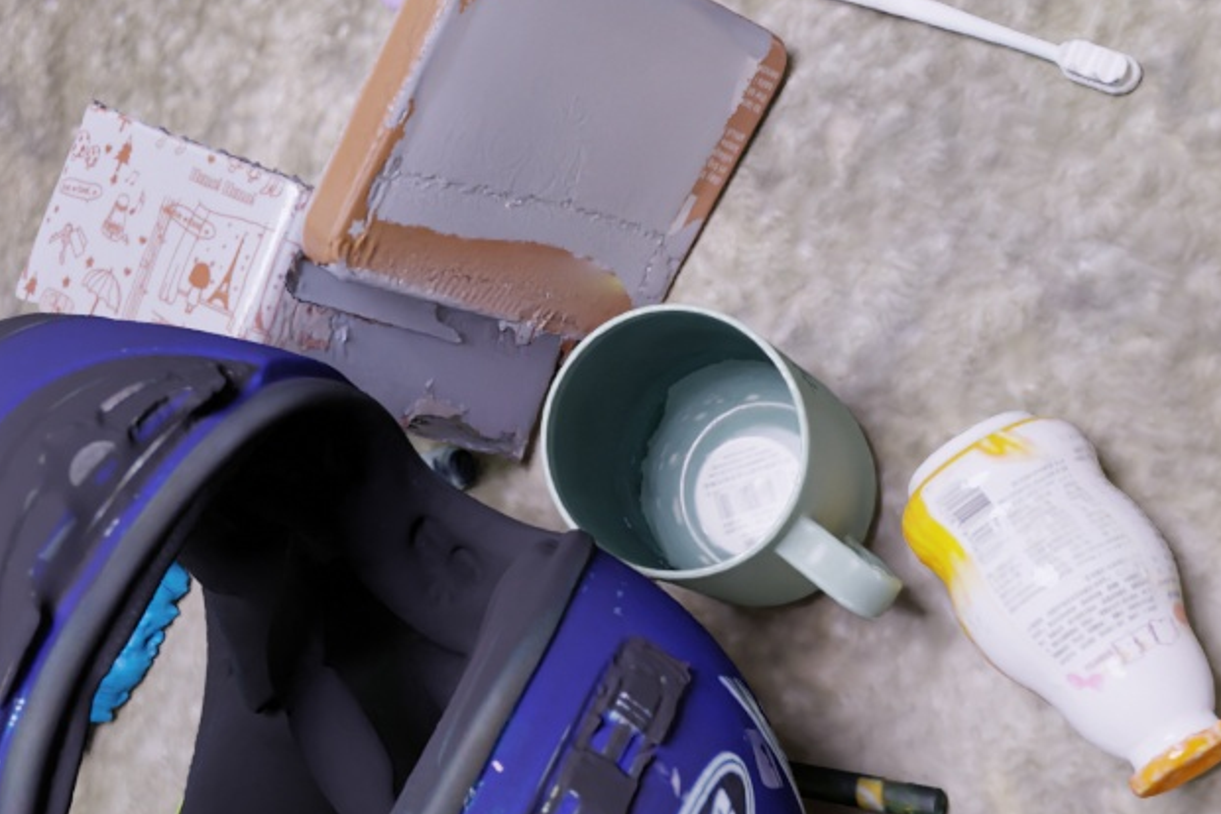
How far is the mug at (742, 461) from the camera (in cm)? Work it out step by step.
Edge pixels: (563, 366), (902, 591)
Actual span ~ 12.9 cm
Span in the image = sqrt((902 - 563)**2 + (591 - 366)**2) = 407 px
Focal length ~ 1800 px
Distance from the camera = focal length * actual span / span in the image = 1800 * 12.9 / 407 = 57.1 cm
